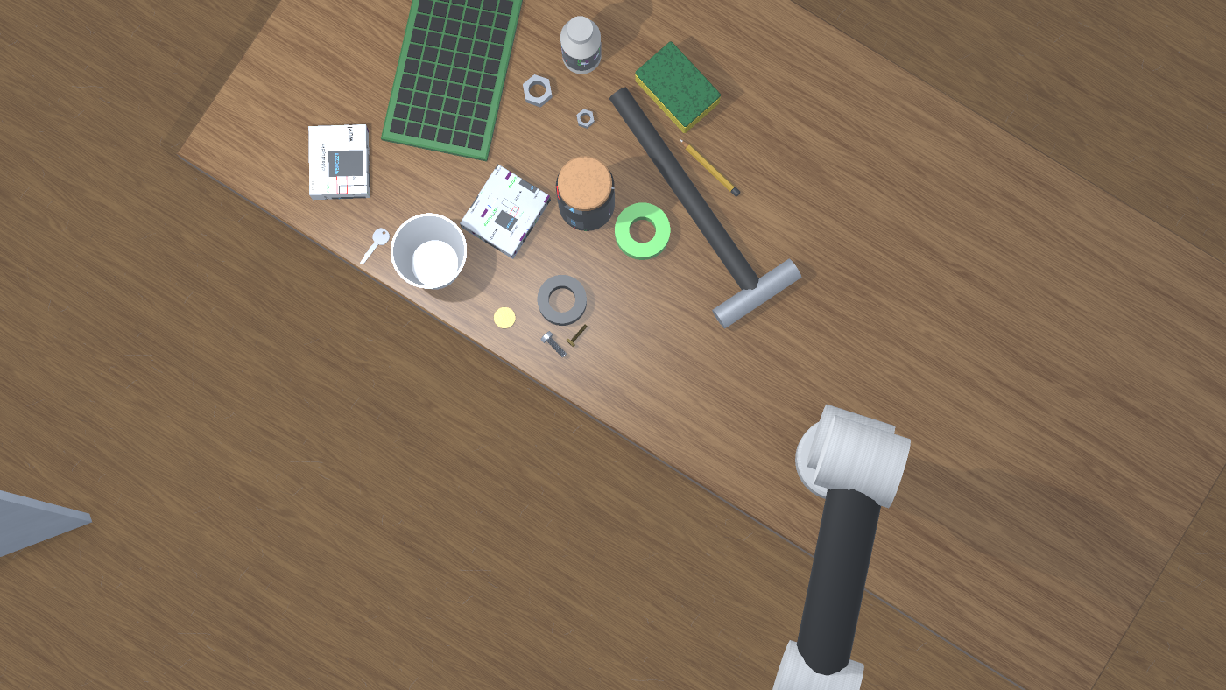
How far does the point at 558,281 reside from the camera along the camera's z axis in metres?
2.577

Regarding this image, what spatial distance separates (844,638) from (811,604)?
0.048 m

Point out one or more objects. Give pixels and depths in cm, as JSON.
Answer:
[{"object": "key", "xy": [377, 241], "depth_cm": 260.1}, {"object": "coin", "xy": [504, 318], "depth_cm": 258.8}]

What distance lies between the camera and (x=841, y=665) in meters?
2.194

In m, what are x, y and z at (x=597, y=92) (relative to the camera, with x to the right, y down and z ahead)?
(-0.019, -0.305, 2.629)

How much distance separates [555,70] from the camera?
2.633 metres

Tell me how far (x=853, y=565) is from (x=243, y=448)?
153.0 cm

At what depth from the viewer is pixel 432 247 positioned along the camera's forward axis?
102.31 inches

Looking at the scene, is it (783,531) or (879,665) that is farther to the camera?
(879,665)

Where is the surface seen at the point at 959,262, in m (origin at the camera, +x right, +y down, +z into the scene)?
(0.413, -0.099, 2.597)

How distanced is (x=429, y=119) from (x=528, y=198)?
155 millimetres

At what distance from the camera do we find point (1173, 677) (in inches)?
133.72

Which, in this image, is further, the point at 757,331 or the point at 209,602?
the point at 209,602

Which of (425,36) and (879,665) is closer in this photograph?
(425,36)

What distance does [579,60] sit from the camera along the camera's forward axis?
257.3 cm

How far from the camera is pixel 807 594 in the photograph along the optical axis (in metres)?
2.199

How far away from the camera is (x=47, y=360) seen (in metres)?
3.477

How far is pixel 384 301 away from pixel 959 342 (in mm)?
1194
